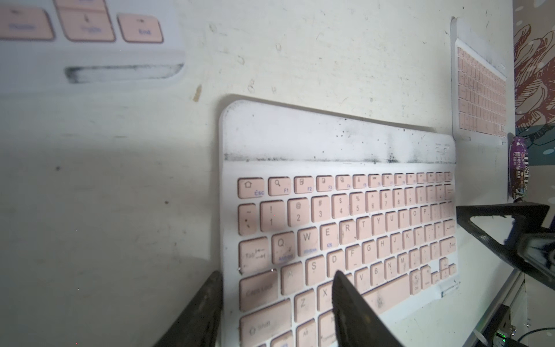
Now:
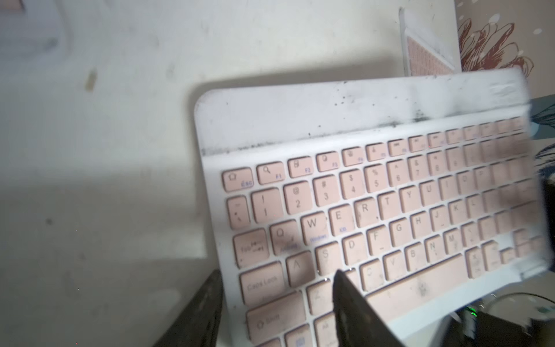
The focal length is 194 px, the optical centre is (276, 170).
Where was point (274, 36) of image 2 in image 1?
[334, 53]
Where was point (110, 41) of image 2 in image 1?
[214, 63]
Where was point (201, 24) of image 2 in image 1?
[278, 45]
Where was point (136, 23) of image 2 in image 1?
[232, 47]
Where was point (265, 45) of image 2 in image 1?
[326, 62]
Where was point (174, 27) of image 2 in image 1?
[258, 49]
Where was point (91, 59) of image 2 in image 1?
[201, 78]
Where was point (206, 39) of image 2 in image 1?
[280, 58]
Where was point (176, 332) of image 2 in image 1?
on the gripper
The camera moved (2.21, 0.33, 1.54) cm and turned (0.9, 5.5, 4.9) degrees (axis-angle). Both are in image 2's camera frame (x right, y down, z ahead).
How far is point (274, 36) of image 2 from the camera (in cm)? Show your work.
Same point in image 1: (334, 53)
Lens distortion: small, but non-square pixels can throw off triangulation
Depth ≈ 12.4 cm
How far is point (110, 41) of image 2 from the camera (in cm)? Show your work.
Same point in image 1: (214, 63)
Lens distortion: small, but non-square pixels can throw off triangulation
Depth ≈ 7.6 cm
